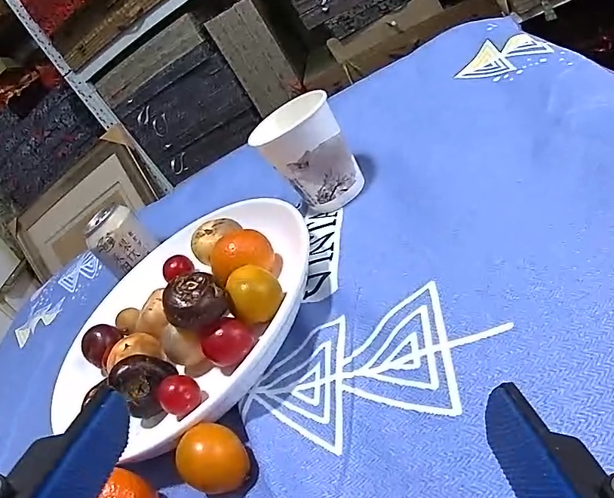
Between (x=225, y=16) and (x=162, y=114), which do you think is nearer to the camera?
(x=225, y=16)

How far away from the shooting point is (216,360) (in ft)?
0.91

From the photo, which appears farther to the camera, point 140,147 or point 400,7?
point 140,147

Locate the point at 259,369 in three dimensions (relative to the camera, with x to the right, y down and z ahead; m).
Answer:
(-0.027, 0.067, 0.251)

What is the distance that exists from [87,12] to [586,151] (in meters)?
1.39

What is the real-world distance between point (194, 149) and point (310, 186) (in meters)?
1.19

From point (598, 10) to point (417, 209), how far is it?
125.4cm

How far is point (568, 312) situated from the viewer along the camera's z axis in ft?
0.61

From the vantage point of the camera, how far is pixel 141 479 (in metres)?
0.23

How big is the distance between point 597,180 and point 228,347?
0.799 ft

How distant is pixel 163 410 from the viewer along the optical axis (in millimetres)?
292

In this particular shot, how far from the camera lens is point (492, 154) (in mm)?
311

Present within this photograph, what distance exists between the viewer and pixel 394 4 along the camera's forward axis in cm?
116.1

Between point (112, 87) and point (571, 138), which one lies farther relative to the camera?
point (112, 87)

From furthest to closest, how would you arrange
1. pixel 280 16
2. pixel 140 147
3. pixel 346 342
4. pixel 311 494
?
pixel 140 147 → pixel 280 16 → pixel 346 342 → pixel 311 494

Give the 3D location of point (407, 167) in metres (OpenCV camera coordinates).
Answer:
(0.081, -0.066, 0.363)

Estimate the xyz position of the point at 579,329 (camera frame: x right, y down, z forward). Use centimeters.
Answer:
(12.0, 3.5, 17.8)

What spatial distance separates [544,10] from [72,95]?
1493mm

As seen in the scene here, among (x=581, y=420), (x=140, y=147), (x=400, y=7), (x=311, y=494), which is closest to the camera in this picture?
(x=581, y=420)

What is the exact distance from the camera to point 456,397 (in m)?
0.19

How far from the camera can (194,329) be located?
0.28m

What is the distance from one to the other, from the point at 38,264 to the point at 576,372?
1.77 m

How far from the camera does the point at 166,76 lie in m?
1.32
